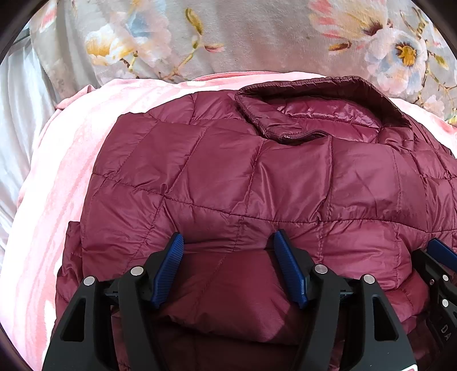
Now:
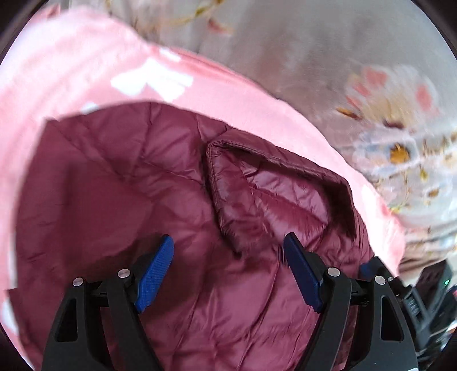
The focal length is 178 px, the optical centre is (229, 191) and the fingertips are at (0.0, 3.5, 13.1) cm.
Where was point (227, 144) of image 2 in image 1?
[246, 89]
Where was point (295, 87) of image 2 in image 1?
[290, 54]
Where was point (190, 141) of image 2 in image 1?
[224, 100]
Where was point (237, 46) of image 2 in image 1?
[233, 52]
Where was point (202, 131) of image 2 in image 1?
[231, 95]
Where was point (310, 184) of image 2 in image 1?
[337, 100]
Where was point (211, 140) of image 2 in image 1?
[236, 93]
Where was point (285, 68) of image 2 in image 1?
[271, 45]
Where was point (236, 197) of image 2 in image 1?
[270, 115]
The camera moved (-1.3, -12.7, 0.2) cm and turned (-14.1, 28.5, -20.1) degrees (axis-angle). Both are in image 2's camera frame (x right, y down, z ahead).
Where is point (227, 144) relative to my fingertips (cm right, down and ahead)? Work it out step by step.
In image 1: (246, 89)
Lens distortion: too large to triangulate
Depth by eye ≈ 15.5 cm
Right of the camera = (x - centre x) × depth / focal length = (227 - 229) × 15.5 / 178 = -0.2 cm
Down from the camera = (y - centre y) × depth / focal length = (144 - 191) × 15.5 / 178 = -4.1 cm
From the fingertips = (right, down, depth) - fingertips = (-0.2, -4.1, 15.5) - (0.0, 3.5, 13.1) = (-0.2, -7.6, 2.4) cm
Between the fingers? no
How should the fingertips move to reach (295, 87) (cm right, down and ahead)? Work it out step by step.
In image 1: (290, 54)
Lens distortion: too large to triangulate
Depth by eye ≈ 24.1 cm
Right of the camera ≈ 11.0 cm
Down from the camera ≈ -17.3 cm
From the fingertips = (right, down, depth) - fingertips = (11.0, -17.3, 24.1) - (0.0, 3.5, 13.1) = (11.0, -20.8, 11.0) cm
Between the fingers? no
